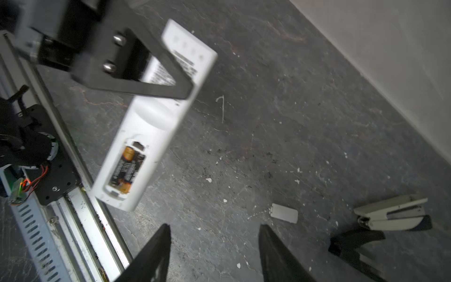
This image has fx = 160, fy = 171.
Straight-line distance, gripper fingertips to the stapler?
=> about 0.438 m
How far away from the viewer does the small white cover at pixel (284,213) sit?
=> about 0.328 m
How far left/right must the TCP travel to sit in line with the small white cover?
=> right: 0.146 m
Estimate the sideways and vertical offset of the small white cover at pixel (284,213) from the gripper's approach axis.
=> right: 0.146 m / down: 0.186 m
